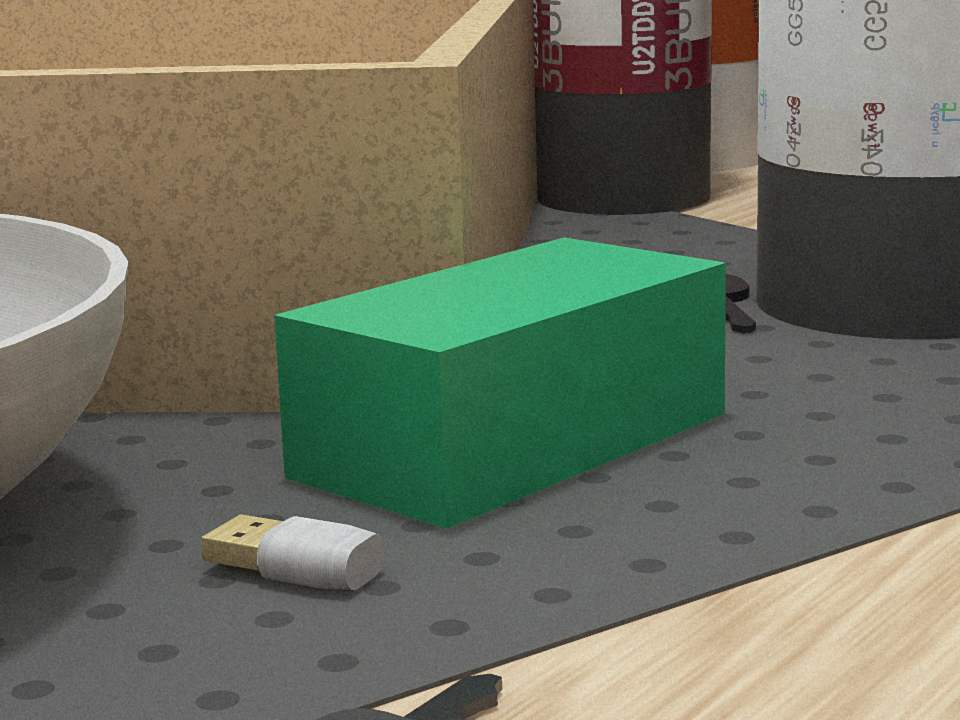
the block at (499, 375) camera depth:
33 cm.
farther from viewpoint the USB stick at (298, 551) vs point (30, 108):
Point (30, 108).
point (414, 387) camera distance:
32 cm.
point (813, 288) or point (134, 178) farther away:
Point (813, 288).
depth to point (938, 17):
42 cm.
